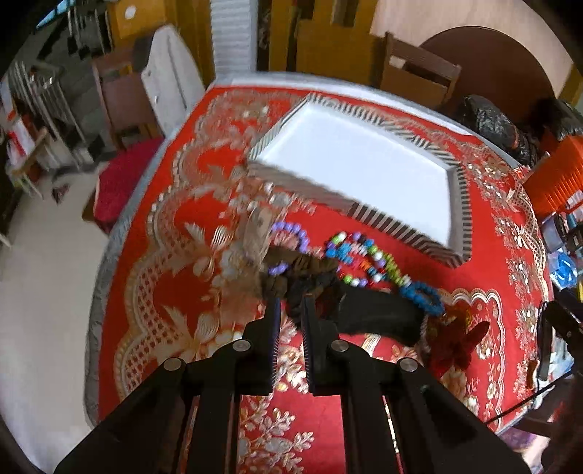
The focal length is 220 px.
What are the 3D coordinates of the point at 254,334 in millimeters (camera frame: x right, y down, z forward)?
(-16, 38, 89)

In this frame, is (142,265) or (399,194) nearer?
(142,265)

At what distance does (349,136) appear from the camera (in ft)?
1.166

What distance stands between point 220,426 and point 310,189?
25.7cm

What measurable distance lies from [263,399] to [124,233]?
10.65 inches

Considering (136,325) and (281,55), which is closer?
(136,325)

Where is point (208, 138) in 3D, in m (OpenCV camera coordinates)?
(-0.141, -0.180, 0.331)

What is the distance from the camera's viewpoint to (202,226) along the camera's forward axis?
10.17 inches

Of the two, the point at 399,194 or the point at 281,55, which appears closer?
the point at 399,194

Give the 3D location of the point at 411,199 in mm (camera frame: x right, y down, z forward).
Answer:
(184, -70, 306)

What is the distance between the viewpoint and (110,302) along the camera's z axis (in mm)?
202

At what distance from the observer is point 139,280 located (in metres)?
0.219

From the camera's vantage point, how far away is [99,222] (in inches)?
23.75

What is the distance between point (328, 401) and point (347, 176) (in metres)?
0.291

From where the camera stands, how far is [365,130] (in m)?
0.370

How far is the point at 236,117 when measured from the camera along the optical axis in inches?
14.34

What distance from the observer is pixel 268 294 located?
20.6 cm

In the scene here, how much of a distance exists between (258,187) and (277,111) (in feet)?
0.678

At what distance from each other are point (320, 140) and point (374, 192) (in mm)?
128

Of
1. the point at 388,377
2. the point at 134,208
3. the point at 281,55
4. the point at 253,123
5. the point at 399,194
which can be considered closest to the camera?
the point at 388,377

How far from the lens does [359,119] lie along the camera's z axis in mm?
367

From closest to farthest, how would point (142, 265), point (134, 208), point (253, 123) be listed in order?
point (142, 265) < point (134, 208) < point (253, 123)
